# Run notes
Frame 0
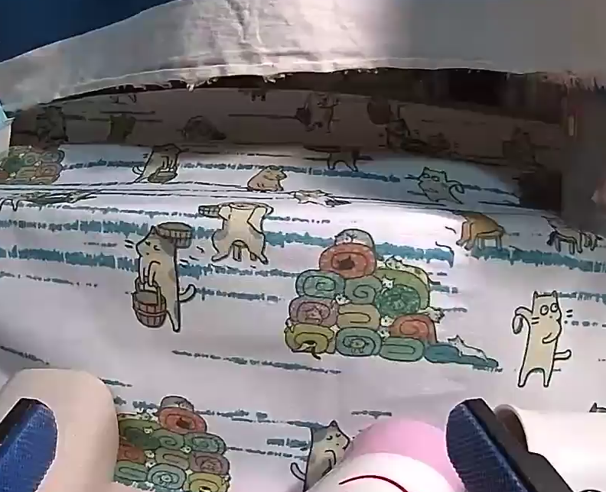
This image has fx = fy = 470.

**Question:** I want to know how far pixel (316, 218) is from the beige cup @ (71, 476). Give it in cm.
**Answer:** 15.9 cm

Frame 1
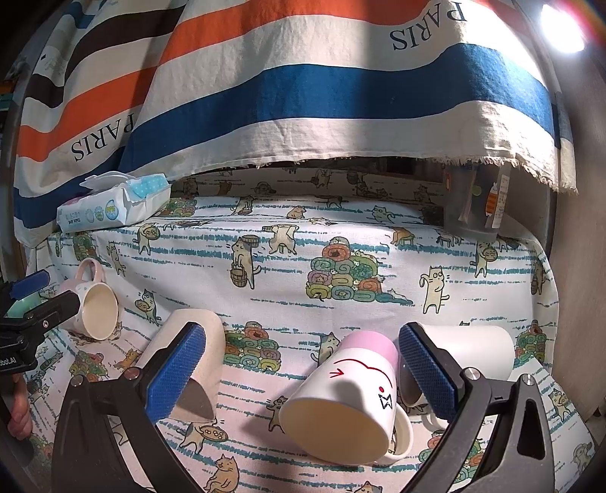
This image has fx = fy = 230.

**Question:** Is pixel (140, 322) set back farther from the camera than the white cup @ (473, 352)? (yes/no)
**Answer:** yes

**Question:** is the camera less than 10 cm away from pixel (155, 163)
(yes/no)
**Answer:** no

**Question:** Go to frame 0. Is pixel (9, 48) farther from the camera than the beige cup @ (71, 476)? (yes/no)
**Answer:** yes

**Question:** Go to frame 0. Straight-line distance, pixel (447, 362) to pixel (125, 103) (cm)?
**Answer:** 30.1 cm

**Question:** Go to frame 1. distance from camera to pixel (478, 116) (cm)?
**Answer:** 12.4 cm

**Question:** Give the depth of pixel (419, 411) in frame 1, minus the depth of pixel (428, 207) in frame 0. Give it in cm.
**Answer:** -7.8 cm

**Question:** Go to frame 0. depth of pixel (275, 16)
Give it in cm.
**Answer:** 22.2 cm

